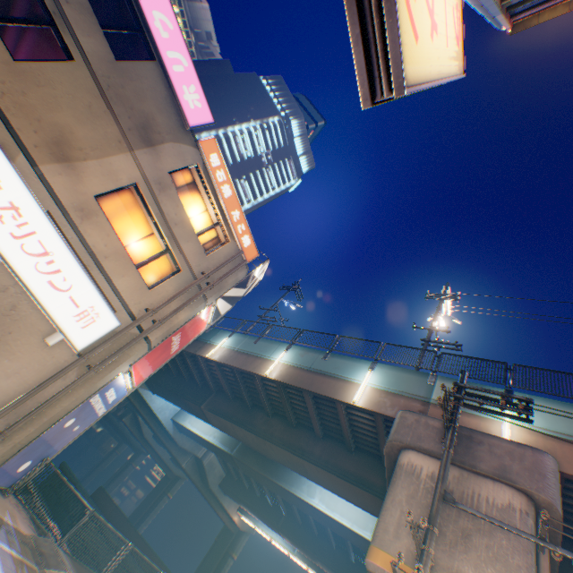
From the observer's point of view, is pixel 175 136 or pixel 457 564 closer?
pixel 457 564

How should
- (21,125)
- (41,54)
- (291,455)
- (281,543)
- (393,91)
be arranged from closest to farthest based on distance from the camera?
(393,91)
(21,125)
(41,54)
(291,455)
(281,543)

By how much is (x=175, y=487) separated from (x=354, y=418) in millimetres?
45976

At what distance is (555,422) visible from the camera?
909cm

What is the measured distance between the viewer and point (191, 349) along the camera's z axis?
1967 cm

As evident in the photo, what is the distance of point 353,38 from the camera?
2379mm

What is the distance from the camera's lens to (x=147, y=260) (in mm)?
11062

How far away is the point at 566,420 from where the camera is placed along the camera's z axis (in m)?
9.05

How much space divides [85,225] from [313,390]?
36.4ft

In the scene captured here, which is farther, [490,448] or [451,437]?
[490,448]

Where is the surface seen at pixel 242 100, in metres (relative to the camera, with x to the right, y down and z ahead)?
(-7.81, -32.73, 50.47)

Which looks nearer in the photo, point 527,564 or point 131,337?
point 527,564

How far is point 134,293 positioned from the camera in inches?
419

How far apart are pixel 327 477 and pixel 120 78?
18582 millimetres

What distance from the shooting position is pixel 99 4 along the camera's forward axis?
397 inches

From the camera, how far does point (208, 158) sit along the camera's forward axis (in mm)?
12719

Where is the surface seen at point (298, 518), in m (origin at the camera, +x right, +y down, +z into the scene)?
(1.09, 21.00, 25.89)

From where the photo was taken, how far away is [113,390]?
11.2 meters

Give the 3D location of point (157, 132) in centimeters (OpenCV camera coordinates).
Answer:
(-499, -592, 1105)

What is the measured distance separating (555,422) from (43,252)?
1653 centimetres

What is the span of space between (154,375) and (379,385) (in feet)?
65.0

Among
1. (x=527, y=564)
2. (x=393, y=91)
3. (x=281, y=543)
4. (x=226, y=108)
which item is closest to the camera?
(x=393, y=91)

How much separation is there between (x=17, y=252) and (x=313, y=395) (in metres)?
12.4
